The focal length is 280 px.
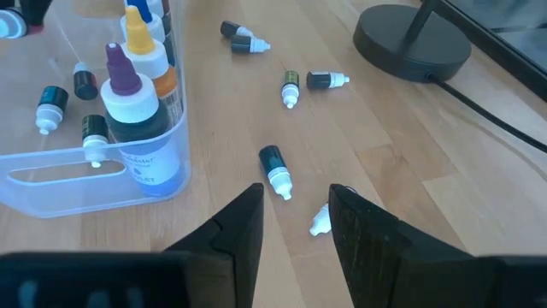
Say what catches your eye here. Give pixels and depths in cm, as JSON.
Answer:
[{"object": "white cap", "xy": [320, 220], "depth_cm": 20.8}, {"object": "blue-bodied bottle", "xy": [273, 165], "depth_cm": 23.0}]

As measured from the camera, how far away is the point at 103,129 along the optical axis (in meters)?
0.234

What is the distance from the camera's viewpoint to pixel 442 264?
4.5cm

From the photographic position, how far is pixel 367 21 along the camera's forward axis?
37.5cm

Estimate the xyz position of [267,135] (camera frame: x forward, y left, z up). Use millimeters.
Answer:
(271, 4, 19)

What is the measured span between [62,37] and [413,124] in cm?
37.5

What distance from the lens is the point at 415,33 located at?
0.362m

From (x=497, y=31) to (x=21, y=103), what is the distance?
62.2 cm

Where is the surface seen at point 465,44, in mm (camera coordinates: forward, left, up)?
(368, -259, 148)

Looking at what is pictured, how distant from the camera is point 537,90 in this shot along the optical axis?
0.359 metres

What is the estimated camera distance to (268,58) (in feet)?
1.139

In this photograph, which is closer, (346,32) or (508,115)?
(508,115)

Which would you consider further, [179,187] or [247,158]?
[247,158]

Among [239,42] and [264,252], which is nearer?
[264,252]

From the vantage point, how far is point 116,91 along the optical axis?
0.143 metres

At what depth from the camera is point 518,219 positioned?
0.789 feet

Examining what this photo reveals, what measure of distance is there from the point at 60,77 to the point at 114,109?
0.210m

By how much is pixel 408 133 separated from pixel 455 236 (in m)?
0.111
